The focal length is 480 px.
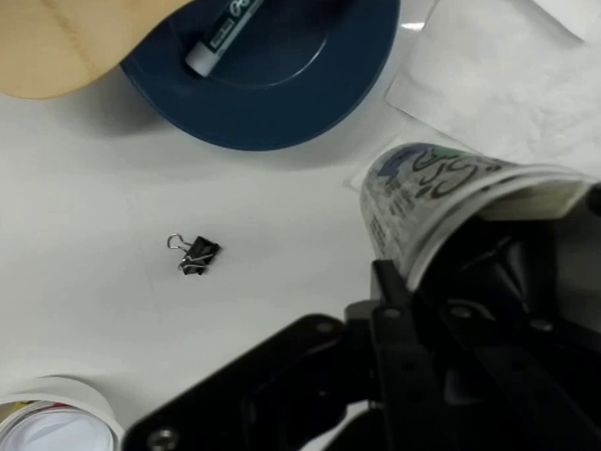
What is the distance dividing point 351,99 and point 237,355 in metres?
0.291

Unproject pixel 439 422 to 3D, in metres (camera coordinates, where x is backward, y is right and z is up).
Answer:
(-0.079, 0.023, -0.033)

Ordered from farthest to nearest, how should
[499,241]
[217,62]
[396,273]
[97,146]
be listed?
[97,146] > [217,62] > [499,241] > [396,273]

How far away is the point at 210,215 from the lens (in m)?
0.417

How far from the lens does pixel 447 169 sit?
0.181 meters

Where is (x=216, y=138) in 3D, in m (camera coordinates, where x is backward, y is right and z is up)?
(-0.321, -0.055, 0.057)

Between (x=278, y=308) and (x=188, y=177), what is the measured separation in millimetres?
158

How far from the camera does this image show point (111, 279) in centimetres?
43.1

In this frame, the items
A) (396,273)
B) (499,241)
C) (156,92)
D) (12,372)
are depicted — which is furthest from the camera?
(12,372)

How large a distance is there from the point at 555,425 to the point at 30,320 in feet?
1.515

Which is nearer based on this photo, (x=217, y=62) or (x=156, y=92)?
(x=156, y=92)

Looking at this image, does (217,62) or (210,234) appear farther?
(210,234)

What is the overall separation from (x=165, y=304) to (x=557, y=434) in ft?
1.359

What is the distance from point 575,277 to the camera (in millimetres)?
179

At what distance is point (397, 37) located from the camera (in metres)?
0.371

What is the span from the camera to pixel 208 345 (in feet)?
1.583

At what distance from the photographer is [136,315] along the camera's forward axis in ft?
1.487

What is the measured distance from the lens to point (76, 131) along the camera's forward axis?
1.209 feet

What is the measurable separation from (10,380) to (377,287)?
17.78 inches

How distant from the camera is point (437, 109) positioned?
0.401m

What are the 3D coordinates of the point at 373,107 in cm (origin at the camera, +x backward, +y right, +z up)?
(-39.2, 5.9, 9.6)

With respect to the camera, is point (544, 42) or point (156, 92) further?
point (544, 42)

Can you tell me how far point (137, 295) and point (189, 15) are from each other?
0.800ft
